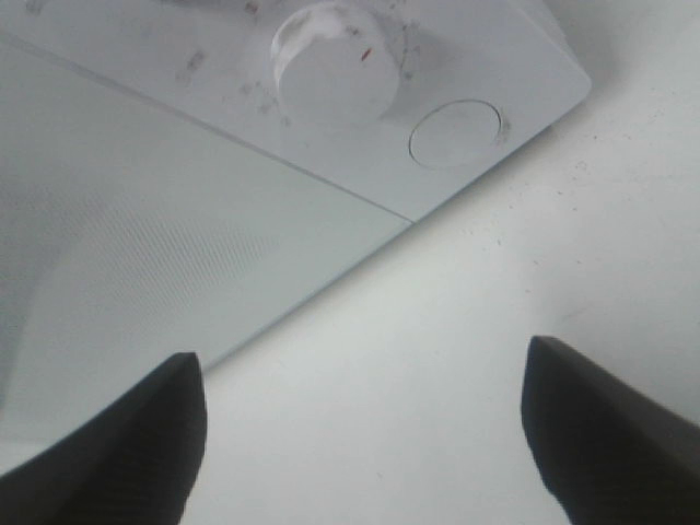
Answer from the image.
Q: Judging by the image, how wide do you think the round button is, in millimetres?
A: approx. 36 millimetres
